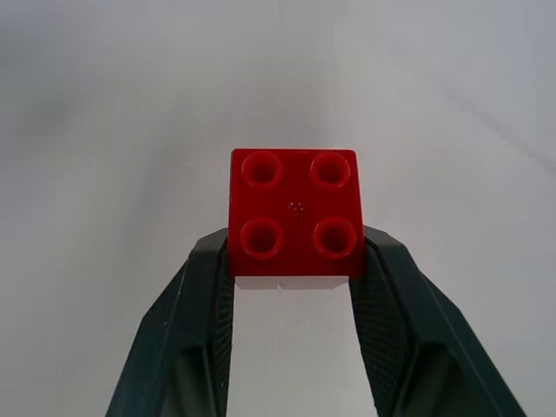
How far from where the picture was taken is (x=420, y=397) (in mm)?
61

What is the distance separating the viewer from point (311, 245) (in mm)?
79

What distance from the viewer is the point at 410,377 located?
6.0 cm

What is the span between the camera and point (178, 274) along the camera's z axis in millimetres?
70

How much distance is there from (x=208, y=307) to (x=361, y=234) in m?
0.038

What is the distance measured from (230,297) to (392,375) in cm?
3.7

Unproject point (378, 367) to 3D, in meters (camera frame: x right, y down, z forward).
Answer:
(0.022, 0.033, 0.070)

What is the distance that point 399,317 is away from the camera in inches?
2.42

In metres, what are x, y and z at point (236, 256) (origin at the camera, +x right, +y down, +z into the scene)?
(-0.008, 0.011, 0.080)

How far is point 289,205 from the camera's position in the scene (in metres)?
0.082

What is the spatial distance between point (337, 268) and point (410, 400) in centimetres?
2.9

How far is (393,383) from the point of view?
0.064 meters

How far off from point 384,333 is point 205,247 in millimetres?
42

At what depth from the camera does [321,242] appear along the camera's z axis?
8.0cm

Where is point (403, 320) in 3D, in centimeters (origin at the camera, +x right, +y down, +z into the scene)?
(2.3, 2.0, 6.0)

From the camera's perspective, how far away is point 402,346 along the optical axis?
60 millimetres

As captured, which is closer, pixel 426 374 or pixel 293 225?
pixel 426 374

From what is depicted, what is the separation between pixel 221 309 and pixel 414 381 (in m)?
0.038
